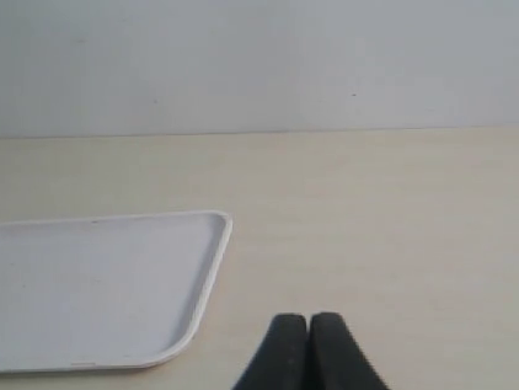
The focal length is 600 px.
Query: If we only count the gripper's forward direction, how far is the white tray at x=89, y=293 from the fingertips (mm)?
Result: Roughly 320 mm.
Query: In which direction and by how much should the end effector translate sideways to align with the white tray at x=89, y=293 (mm)?
Result: About 167 mm left.
